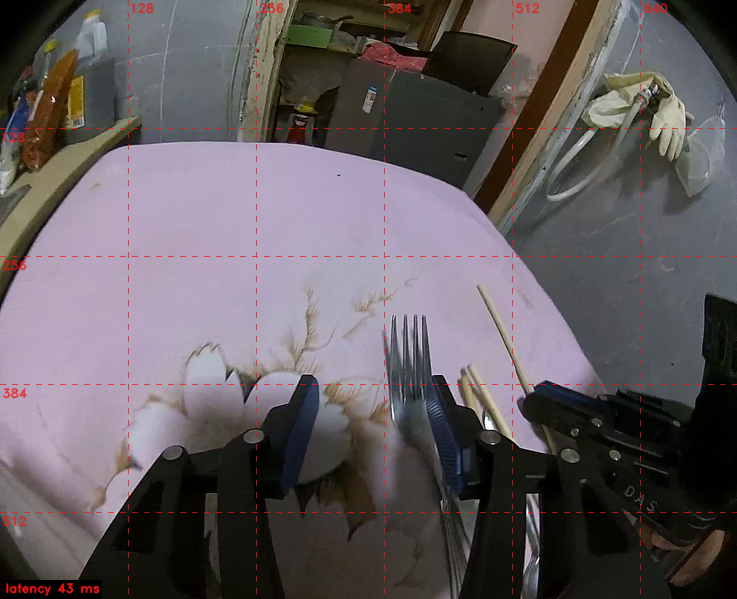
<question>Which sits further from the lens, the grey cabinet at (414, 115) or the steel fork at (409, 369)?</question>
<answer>The grey cabinet</answer>
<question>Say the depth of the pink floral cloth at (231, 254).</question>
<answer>Roughly 15.3 centimetres</answer>
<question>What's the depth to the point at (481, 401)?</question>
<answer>Roughly 14.5 centimetres</answer>
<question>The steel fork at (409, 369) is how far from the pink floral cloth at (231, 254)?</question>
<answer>Roughly 12.3 centimetres</answer>
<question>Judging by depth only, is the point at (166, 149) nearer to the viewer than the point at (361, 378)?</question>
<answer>No</answer>
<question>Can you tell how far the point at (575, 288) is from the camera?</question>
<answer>Roughly 65.7 centimetres</answer>
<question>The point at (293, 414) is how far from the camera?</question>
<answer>Roughly 9.1 centimetres</answer>
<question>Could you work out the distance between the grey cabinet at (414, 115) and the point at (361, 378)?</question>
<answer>Roughly 95.5 centimetres</answer>
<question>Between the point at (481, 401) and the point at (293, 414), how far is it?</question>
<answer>Roughly 10.5 centimetres</answer>
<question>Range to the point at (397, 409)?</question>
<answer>Roughly 13.1 centimetres</answer>
